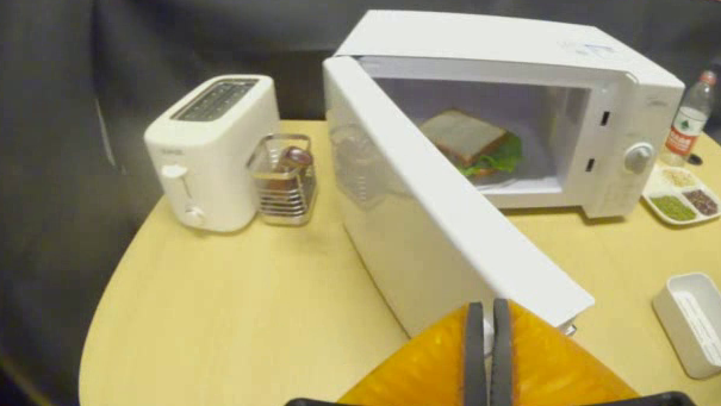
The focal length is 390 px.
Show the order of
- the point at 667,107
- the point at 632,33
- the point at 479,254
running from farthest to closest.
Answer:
the point at 632,33
the point at 667,107
the point at 479,254

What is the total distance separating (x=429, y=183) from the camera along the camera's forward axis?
0.677ft

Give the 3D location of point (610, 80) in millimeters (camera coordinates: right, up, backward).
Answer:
(305, 168, -372)

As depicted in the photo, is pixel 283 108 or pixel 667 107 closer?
pixel 667 107

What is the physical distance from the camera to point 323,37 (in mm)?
688

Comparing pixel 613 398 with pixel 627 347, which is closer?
pixel 613 398

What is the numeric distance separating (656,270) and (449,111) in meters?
0.45

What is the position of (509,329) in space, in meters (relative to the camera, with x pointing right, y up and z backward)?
(0.046, -0.051, -0.117)

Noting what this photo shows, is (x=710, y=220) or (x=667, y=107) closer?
(x=667, y=107)

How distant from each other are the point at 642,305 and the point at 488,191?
0.29 meters

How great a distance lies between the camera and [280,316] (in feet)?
1.48

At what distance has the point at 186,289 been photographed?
479mm

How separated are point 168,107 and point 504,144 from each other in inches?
30.57

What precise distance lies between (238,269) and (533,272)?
0.44 metres

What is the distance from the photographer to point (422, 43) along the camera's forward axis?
42.5 cm

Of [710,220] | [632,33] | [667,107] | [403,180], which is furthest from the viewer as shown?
[632,33]

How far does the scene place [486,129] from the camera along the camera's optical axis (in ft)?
1.95

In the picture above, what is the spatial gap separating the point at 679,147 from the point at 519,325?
745 millimetres

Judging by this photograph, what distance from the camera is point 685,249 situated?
0.43 meters

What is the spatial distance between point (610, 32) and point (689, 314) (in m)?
0.70

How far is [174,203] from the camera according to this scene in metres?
0.53

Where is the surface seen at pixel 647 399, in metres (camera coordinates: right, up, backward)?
(0.059, -0.058, -0.060)

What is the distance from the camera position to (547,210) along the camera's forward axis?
1.803ft
